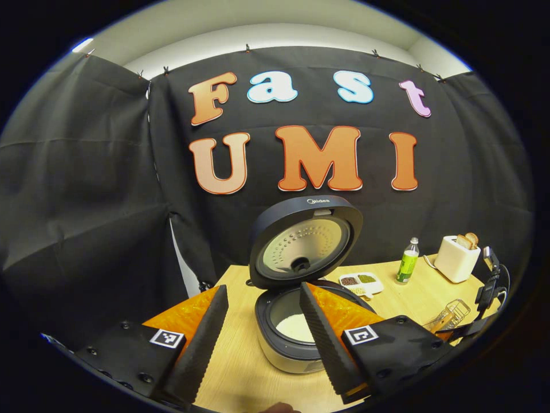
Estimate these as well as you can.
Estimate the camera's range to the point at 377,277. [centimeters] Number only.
63.7
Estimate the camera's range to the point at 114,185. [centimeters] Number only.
57.1
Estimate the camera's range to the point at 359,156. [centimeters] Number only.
70.2
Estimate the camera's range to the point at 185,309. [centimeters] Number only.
9.3
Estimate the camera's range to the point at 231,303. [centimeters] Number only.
53.8
